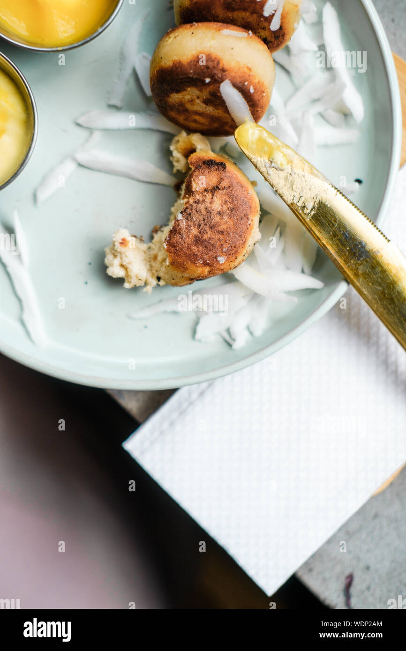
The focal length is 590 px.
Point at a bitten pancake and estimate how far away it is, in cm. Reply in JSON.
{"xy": [193, 230], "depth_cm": 26.1}
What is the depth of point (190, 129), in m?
0.277
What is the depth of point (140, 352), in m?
0.289
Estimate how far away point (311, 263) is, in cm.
28.9
